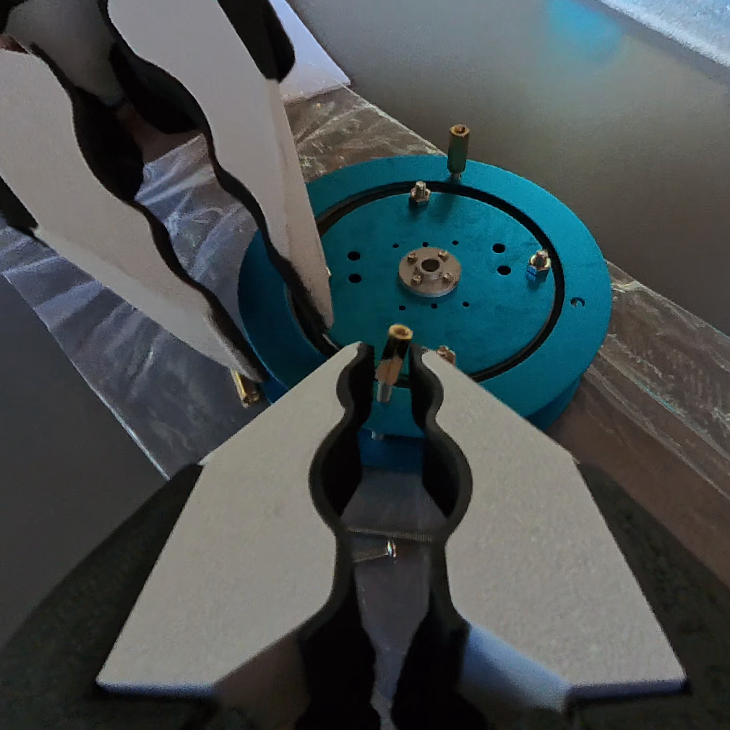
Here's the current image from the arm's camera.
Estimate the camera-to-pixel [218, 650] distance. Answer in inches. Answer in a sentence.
I'd say 2.6 in.
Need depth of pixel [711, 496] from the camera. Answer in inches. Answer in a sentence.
Pixel [711, 496] sits about 6.6 in away.
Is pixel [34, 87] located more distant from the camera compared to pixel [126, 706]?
Yep
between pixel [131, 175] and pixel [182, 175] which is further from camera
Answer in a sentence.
Pixel [182, 175] is more distant.
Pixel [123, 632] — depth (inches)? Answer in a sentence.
It's roughly 2.7 in from the lens.
